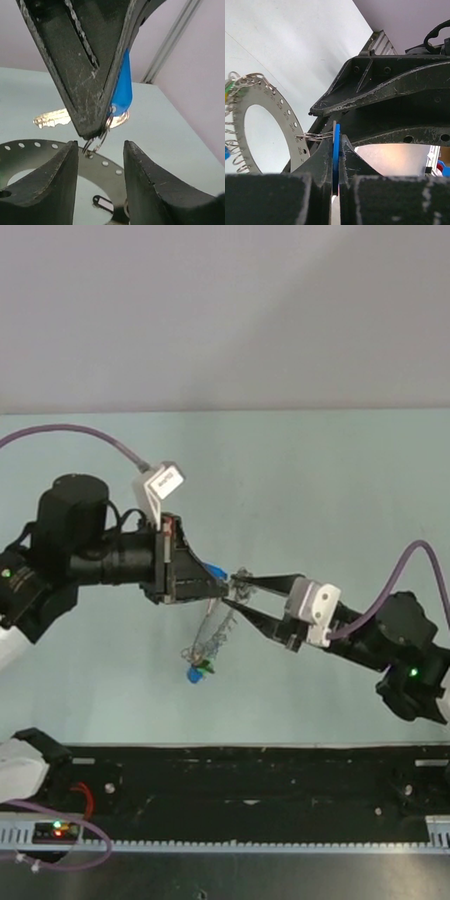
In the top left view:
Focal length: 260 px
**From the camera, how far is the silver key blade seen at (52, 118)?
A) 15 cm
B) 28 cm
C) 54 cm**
A)

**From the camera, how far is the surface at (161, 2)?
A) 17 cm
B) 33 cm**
A)

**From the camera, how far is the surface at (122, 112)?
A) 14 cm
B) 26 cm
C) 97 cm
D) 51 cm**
A)

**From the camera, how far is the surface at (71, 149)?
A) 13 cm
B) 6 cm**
A)

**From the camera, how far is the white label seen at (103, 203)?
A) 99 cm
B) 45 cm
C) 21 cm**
B)

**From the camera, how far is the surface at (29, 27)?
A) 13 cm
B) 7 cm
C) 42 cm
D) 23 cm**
A)

